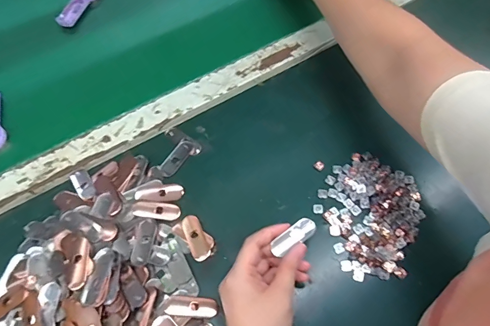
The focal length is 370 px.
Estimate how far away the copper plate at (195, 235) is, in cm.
40.2
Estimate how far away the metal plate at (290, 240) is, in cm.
36.8
